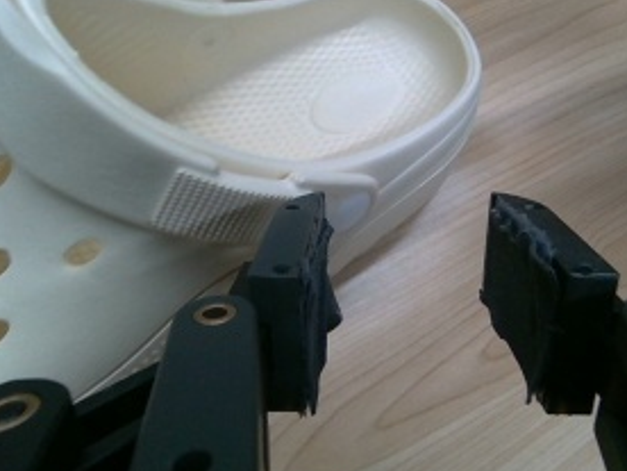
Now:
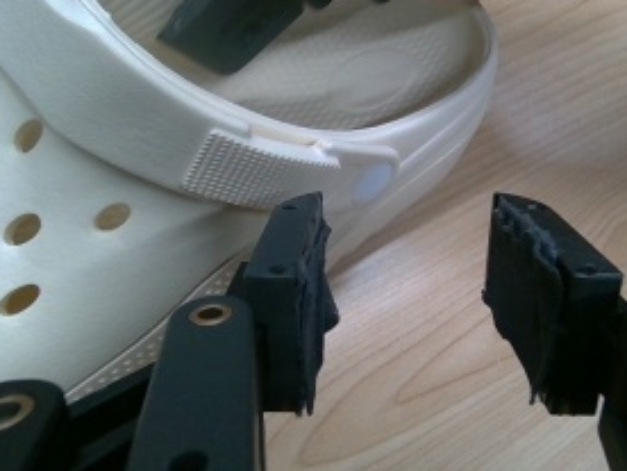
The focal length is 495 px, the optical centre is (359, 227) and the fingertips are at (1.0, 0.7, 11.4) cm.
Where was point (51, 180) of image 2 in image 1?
[20, 216]
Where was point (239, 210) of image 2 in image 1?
[209, 245]
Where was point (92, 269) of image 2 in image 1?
[62, 304]
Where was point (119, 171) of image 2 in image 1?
[87, 208]
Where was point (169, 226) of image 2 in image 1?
[139, 261]
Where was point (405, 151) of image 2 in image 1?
[384, 178]
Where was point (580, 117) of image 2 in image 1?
[569, 135]
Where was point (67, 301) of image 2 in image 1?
[37, 336]
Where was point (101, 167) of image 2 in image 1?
[69, 204]
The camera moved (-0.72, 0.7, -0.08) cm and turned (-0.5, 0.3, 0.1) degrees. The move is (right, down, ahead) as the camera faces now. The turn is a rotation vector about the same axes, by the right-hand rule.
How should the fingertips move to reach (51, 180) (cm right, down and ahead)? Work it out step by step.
In image 1: (20, 216)
Lens distortion: small
Without the rotation = (20, 216) rotated by (0.5, -0.3, -0.1) degrees = (16, 212)
Shift in x = 16 - 51 = -35 px
Pixels from centre = 16 - 359 = -343 px
Depth = (focal length * move right - pixels from centre * move ahead) / shift = (495 * (-0.72) - (-343) * (-0.08)) / (-35) = (-356.4 - 27.44) / (-35) = -383.84 / (-35) = 11.0 cm
Right of the camera = (x - centre x) * depth / focal length = (51 - 359) * 11.0 / 495 = -6.8 cm
Down from the camera = (y - centre y) * depth / focal length = (180 - 227) * 11.0 / 495 = -1.0 cm
From the fingertips = (right, down, depth) - fingertips = (-6.8, -1.0, 11.0) - (1.0, 0.7, 11.4) = (-7.8, -1.7, -0.4) cm
Between the fingers? no
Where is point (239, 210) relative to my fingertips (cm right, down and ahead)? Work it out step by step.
In image 1: (209, 245)
Lens distortion: small
Without the rotation = (209, 245) rotated by (0.5, -0.3, -0.1) degrees = (206, 241)
Shift in x = 206 - 239 = -33 px
Pixels from centre = 206 - 359 = -153 px
Depth = (focal length * move right - pixels from centre * move ahead) / shift = (495 * (-0.72) - (-153) * (-0.08)) / (-33) = (-356.4 - 12.24) / (-33) = -368.64 / (-33) = 11.2 cm
Right of the camera = (x - centre x) * depth / focal length = (239 - 359) * 11.2 / 495 = -2.7 cm
Down from the camera = (y - centre y) * depth / focal length = (210 - 227) * 11.2 / 495 = -0.4 cm
From the fingertips = (right, down, depth) - fingertips = (-2.7, -0.4, 11.2) - (1.0, 0.7, 11.4) = (-3.7, -1.1, -0.2) cm
Between the fingers? maybe
